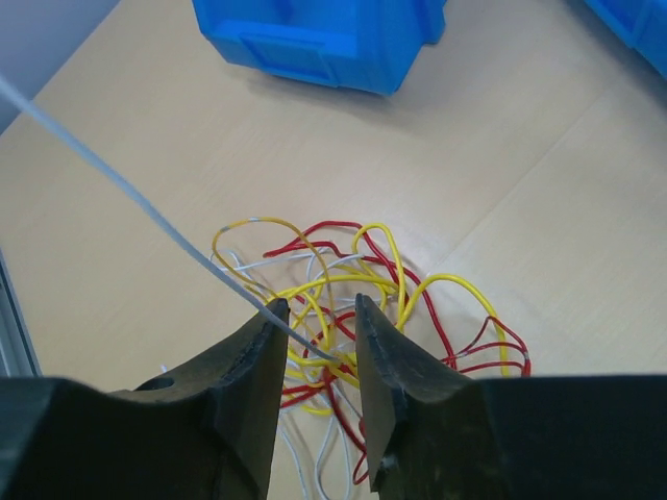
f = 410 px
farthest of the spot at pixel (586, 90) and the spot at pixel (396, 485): spot at pixel (586, 90)
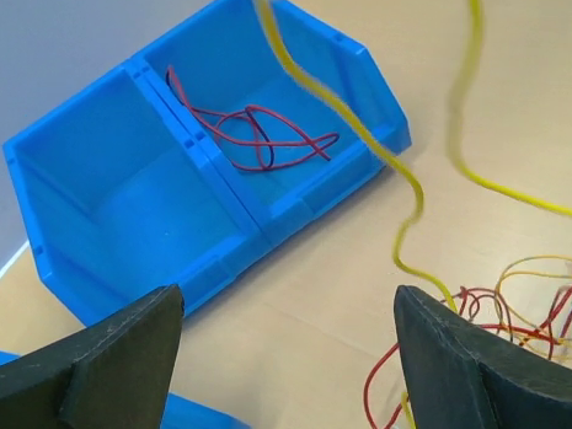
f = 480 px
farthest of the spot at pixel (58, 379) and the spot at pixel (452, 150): spot at pixel (452, 150)
